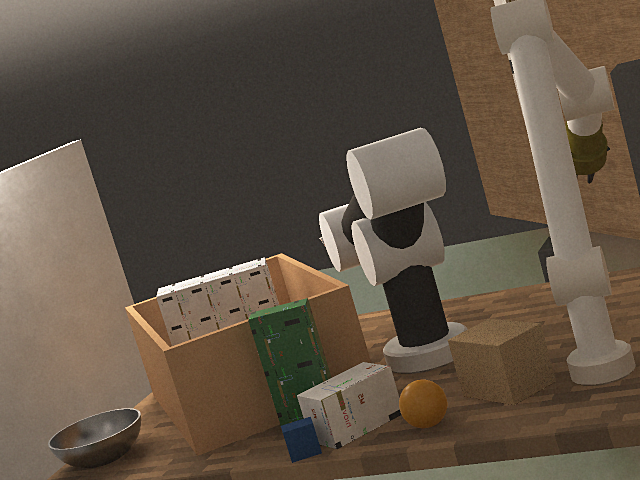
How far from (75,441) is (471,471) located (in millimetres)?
1953

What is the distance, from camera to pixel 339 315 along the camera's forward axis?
6.544ft

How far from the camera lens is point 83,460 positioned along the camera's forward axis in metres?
2.00

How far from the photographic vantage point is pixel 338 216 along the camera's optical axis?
2.21 m

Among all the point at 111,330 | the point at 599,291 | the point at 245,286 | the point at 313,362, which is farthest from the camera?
the point at 111,330

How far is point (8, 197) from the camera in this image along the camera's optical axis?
2.36 metres

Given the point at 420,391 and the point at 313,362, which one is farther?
the point at 313,362

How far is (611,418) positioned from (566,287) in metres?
0.20

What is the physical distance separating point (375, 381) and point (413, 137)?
1.180 feet

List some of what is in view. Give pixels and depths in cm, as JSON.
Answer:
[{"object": "bowl", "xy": [94, 433], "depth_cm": 212.3}, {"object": "box", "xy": [351, 404], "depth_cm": 182.7}]

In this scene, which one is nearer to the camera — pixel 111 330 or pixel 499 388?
pixel 499 388

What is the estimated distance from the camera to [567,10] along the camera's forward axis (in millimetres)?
5688

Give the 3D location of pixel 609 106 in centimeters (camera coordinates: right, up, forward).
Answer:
(43.6, 20.1, 195.9)

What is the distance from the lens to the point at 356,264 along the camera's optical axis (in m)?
2.24

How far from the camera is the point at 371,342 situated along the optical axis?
2.27m

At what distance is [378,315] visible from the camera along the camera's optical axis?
7.969 feet

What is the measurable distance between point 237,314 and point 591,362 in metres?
0.66

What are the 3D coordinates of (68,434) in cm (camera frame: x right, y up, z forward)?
(-40.8, -31.5, 210.6)
